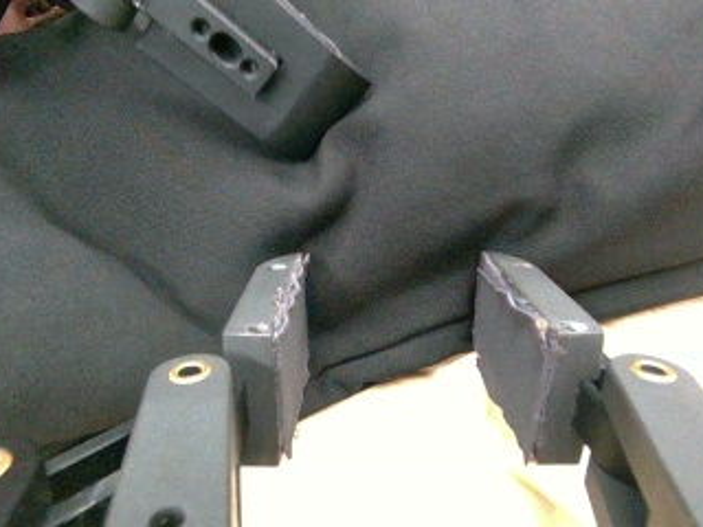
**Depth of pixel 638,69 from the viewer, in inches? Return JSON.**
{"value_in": 3.7}

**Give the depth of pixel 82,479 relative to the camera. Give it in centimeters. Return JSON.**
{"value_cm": 6.1}

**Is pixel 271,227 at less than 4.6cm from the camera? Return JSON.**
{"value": false}

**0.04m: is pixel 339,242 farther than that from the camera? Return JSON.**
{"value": true}

